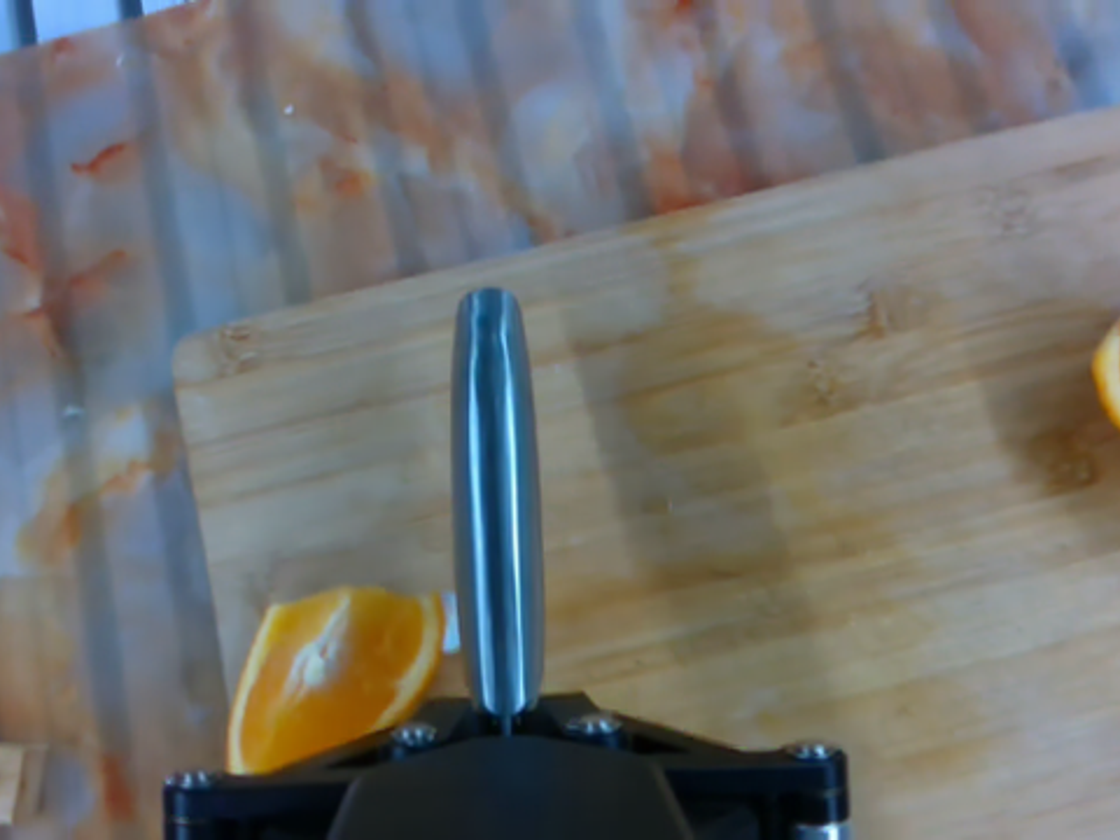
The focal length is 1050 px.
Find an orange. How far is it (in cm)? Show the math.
Pixel: (344, 661)
Opposite edges: (241, 680), (430, 680)
Apparent span = 430 − 241 = 189 px
Real span ≈ 5.1 cm
Depth = focal length × real span / apparent span = 1050 × 5.1 / 189 = 28.3 cm
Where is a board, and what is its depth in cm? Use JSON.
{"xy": [883, 563], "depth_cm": 31.4}
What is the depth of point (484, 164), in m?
0.367
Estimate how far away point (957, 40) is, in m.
0.368
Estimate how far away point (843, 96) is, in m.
0.365
